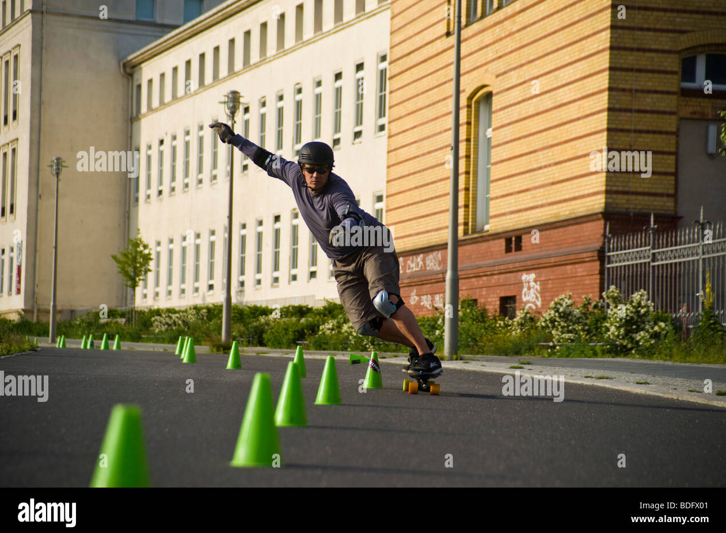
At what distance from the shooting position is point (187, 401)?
9230 millimetres

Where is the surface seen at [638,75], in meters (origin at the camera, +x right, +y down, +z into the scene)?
(5.67, -3.94, 22.63)

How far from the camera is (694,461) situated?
6533mm

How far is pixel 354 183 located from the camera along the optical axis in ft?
118

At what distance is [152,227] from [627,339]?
36.2 metres

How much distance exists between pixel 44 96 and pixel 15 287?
9.65 meters

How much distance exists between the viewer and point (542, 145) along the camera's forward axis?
24.7 m

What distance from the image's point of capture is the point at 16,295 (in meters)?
55.2

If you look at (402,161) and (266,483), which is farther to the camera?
(402,161)

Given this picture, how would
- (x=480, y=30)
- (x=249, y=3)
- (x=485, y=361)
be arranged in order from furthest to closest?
(x=249, y=3), (x=480, y=30), (x=485, y=361)

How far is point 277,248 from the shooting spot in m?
41.2

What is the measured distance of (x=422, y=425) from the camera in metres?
7.76

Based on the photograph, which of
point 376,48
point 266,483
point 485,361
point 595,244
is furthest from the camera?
point 376,48

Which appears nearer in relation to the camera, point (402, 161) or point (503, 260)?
point (503, 260)

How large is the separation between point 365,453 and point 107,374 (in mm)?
7458

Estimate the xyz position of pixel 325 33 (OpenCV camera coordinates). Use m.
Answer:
(-1.32, -8.08, 38.14)

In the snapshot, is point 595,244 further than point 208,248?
No

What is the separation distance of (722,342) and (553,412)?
30.2 ft

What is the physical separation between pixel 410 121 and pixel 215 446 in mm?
25766

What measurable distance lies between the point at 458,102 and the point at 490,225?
7291 millimetres

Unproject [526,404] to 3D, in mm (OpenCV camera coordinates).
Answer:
(1461, 1235, 9838)

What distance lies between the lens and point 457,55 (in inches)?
775

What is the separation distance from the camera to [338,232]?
9656 millimetres
